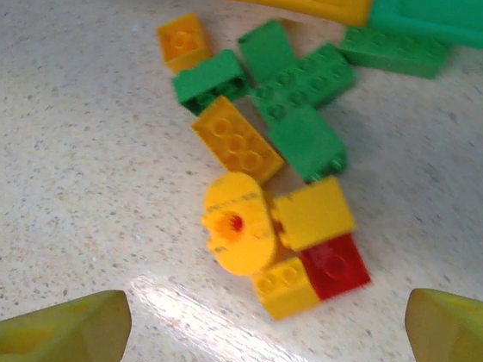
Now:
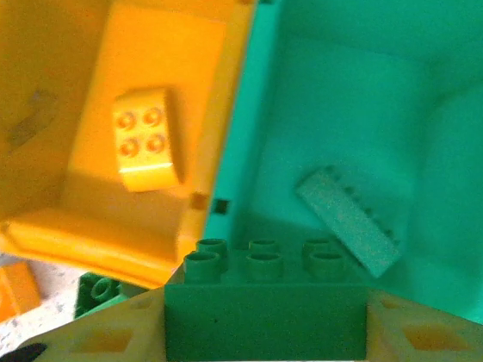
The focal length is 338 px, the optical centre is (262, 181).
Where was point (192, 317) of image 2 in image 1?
moved
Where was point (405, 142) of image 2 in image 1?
out of view
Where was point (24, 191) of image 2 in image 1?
out of view
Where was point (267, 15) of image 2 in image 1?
out of view
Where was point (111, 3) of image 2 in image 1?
out of view
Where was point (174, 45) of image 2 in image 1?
out of view
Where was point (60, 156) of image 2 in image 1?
out of view
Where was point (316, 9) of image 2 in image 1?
out of view
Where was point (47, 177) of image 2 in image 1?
out of view
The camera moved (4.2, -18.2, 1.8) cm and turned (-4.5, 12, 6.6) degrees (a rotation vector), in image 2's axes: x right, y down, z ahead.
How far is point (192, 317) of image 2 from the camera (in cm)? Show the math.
Same point in image 1: it moved, so can't triangulate
Estimated depth: about 7.5 cm
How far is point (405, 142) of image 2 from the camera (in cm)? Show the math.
Same point in image 1: out of view, so can't triangulate
Estimated depth: about 20.9 cm
